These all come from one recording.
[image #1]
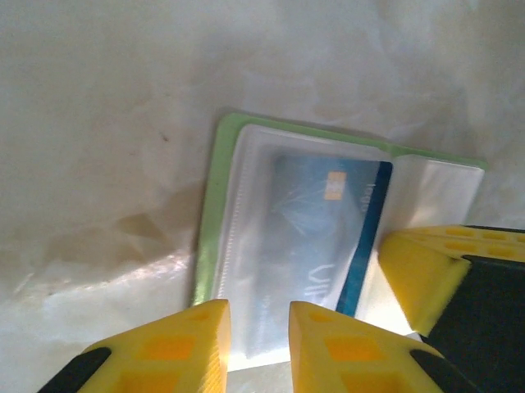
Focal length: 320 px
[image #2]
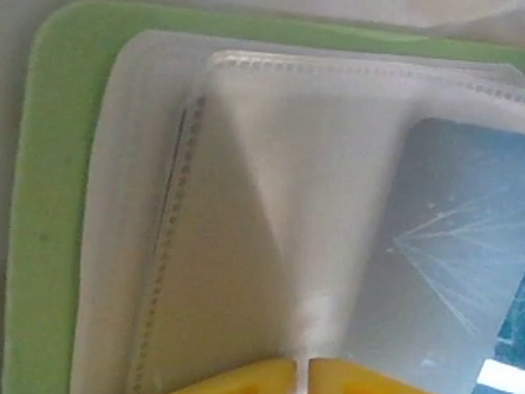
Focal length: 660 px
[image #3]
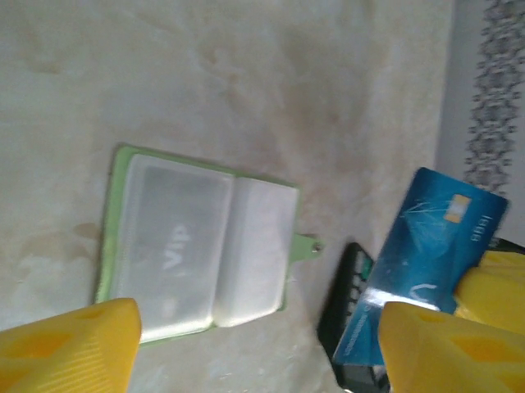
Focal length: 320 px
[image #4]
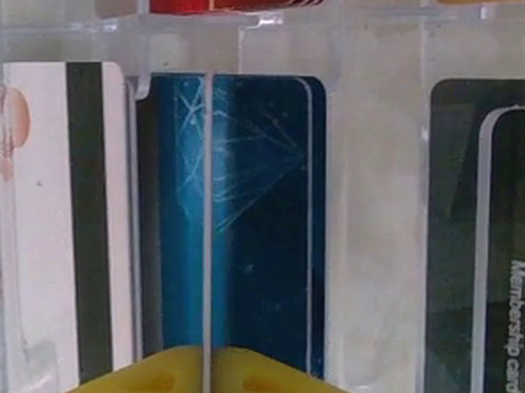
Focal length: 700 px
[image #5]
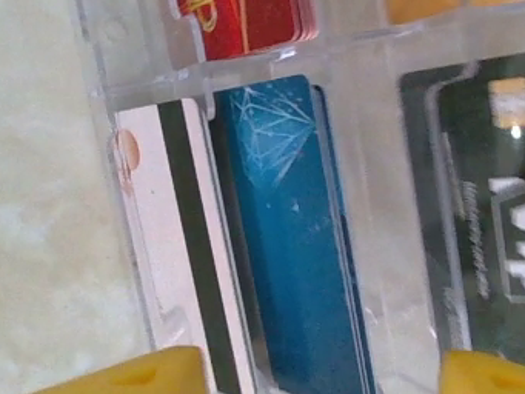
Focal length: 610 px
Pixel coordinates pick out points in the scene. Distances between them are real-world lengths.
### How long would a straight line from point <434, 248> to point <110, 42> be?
122 millimeters

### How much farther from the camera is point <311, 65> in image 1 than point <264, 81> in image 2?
39 millimeters

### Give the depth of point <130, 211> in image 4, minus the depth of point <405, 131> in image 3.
-331 millimeters

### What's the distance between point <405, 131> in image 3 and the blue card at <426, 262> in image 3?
371 millimeters

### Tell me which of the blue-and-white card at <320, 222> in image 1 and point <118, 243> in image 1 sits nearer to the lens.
point <118, 243> in image 1

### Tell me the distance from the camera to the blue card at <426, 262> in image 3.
130 millimeters

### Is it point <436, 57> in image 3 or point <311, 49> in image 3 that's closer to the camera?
point <311, 49> in image 3

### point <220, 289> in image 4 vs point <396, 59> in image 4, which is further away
point <396, 59> in image 4

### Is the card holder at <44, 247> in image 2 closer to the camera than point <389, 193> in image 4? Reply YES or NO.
YES

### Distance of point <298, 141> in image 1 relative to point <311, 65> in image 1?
26 millimeters

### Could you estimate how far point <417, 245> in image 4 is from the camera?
200 millimeters

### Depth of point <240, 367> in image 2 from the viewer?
88 millimeters

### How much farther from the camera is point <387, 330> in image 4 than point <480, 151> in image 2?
117 millimeters

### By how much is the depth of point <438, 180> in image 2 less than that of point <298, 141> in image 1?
27 millimeters

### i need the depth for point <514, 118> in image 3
563 millimeters

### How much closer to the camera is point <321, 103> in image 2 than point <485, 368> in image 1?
30 millimeters

